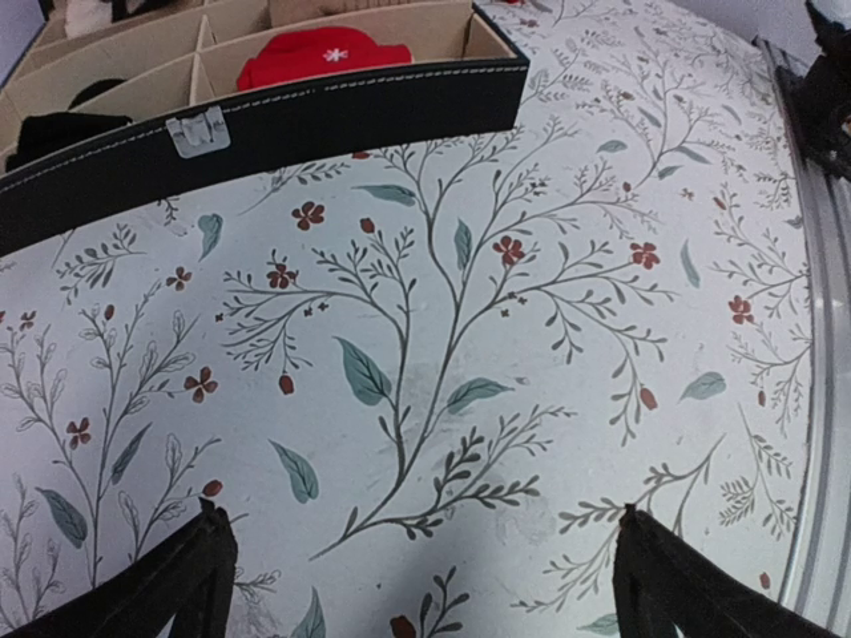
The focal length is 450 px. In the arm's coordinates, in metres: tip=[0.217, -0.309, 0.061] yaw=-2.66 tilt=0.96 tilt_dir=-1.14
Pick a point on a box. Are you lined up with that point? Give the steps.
Box: pixel (202, 133)
Where the gripper would land if lowered straight down: (411, 544)
Error right in the picture ≈ -0.100 m
Error up in the picture ≈ 0.159 m
Picture right, in the arm's axes = (cos(yaw), sin(yaw)) = (cos(-2.66), sin(-2.66)) = (-0.886, -0.463)
Picture up, in the arm's axes = (-sin(yaw), cos(yaw)) = (0.463, -0.886)
Move = error right × picture right + error up × picture up = -0.100 × (-0.886, -0.463) + 0.159 × (0.463, -0.886) = (0.162, -0.095) m
Goal = tip + move = (0.217, -0.309) + (0.162, -0.095) = (0.379, -0.404) m
Length of the move = √(0.162² + (-0.095)²) = 0.188 m
Lined up (within 0.02 m)? 0.188 ≥ 0.02, so no
